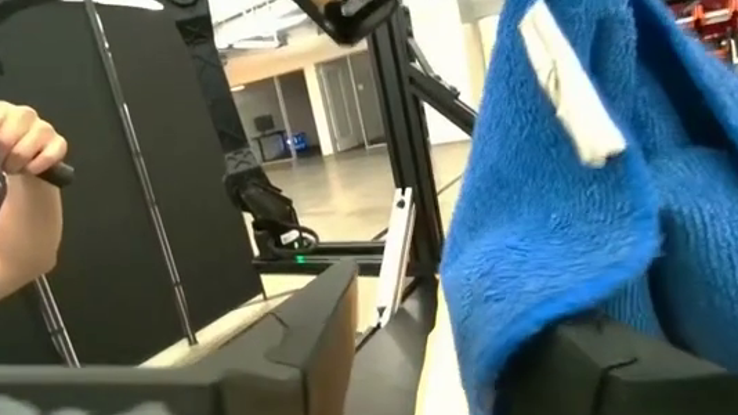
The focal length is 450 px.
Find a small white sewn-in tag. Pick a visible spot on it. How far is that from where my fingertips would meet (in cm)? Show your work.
Where the fingertips would meet: pixel (419, 275), depth ≈ 10.9 cm
Small white sewn-in tag: pixel (564, 80), depth ≈ 8.9 cm
Forward = object depth - fingertip depth = 8.9 - 10.9 = -2.0 cm
Right of the fingertips ≈ 2.7 cm
Down from the fingertips ≈ -4.2 cm
Straight-line distance = √(forward² + right² + down²) = √((-2.0)² + 2.7² + (-4.2)²) = 5.4 cm
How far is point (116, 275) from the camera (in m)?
2.036
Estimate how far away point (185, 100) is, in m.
2.306
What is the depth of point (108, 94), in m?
2.003
